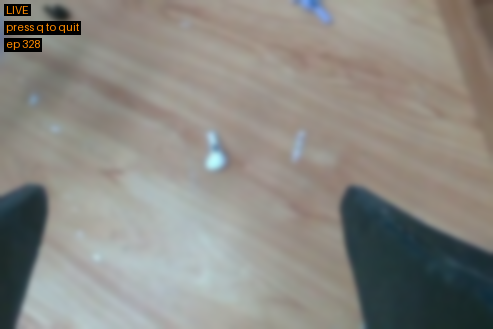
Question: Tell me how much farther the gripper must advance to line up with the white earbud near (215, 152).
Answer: 166 mm

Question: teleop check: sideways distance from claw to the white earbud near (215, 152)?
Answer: right 8 mm

